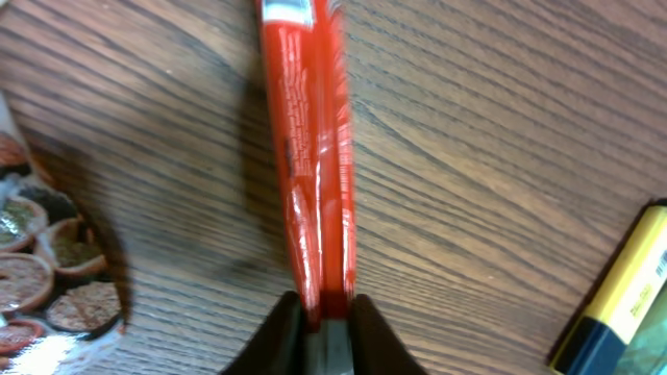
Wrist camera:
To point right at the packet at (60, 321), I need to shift 2.9 inches left and 0.1 inches down.
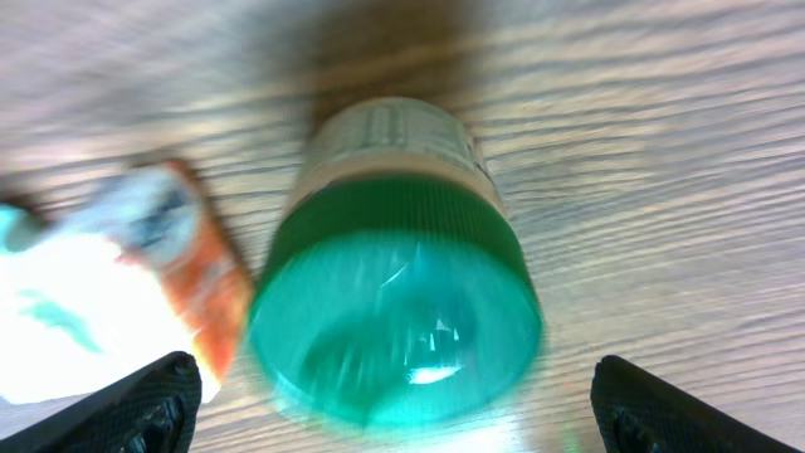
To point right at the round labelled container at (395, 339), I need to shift 0.0 inches left and 0.5 inches up.
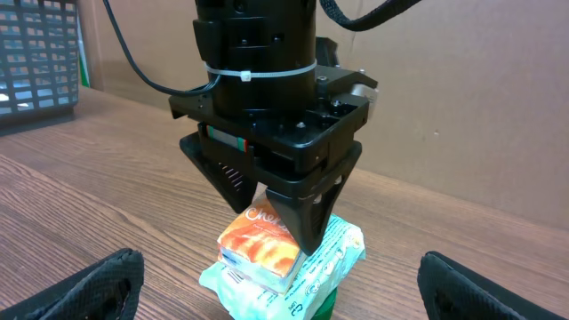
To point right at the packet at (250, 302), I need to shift 0.8 inches left and 3.5 inches down.
